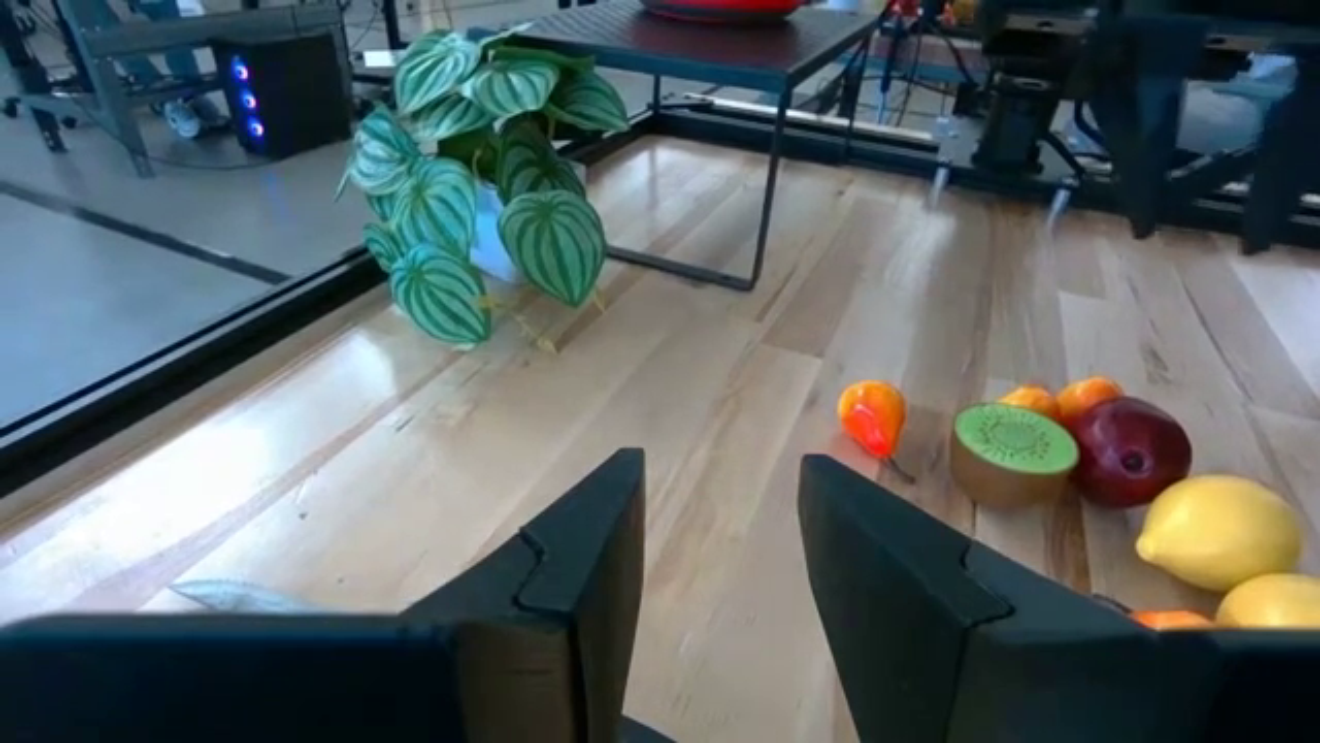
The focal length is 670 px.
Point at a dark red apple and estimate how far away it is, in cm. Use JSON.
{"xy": [1135, 444], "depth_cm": 27.7}
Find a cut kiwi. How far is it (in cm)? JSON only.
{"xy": [1011, 450], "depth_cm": 27.8}
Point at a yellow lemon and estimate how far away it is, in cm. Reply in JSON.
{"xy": [1222, 533], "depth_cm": 24.5}
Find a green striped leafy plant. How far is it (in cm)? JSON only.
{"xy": [487, 91], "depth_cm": 36.1}
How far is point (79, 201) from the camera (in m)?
2.61
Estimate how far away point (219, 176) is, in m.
2.92
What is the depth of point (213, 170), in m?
2.98
